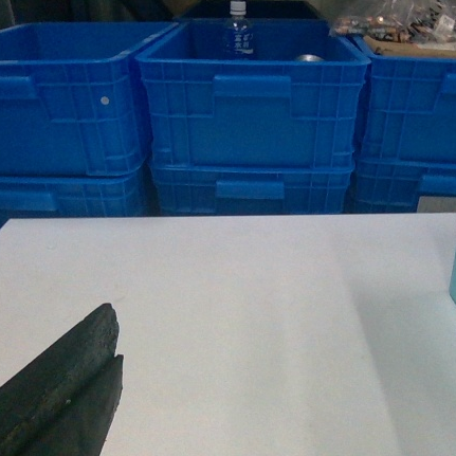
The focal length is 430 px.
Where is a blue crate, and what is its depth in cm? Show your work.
Pixel: (275, 111)
Edge pixels: (148, 94), (358, 94)
Apparent size = 358 - 148 = 210 px
Physical size: about 28.4 cm
Distance from the camera = focal length * physical size / apparent size = 430 * 28.4 / 210 = 58.2 cm
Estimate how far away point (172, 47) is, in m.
0.734
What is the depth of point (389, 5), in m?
0.744
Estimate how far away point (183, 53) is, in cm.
81.9
